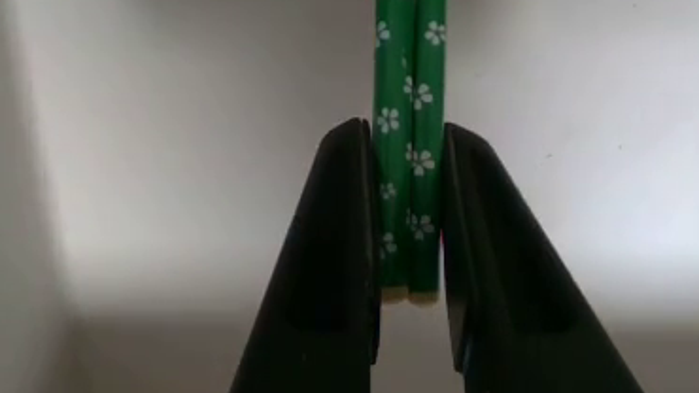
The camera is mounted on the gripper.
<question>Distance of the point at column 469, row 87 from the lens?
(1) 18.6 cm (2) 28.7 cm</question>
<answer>(1) 18.6 cm</answer>
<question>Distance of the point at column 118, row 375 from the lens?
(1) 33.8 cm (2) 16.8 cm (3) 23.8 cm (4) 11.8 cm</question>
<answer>(3) 23.8 cm</answer>
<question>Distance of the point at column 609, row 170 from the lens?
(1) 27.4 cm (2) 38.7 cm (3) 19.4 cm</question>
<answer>(3) 19.4 cm</answer>
